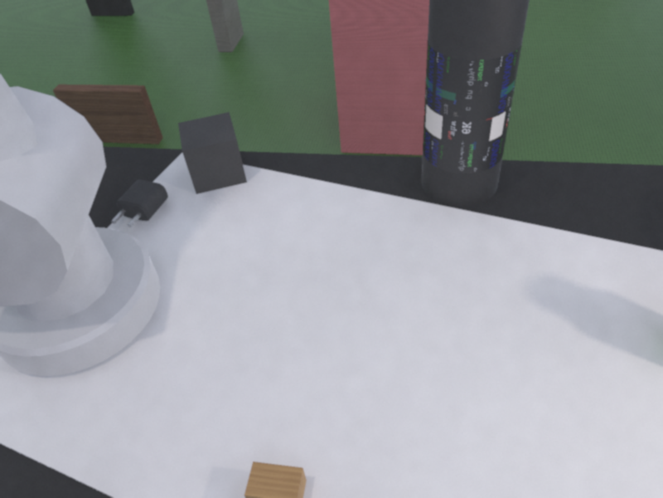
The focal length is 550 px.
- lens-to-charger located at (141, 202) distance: 538 millimetres.
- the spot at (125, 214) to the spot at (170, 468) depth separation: 183 millimetres.
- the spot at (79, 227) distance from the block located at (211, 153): 191 millimetres.
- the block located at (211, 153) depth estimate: 547 millimetres.
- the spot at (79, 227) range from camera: 384 millimetres.
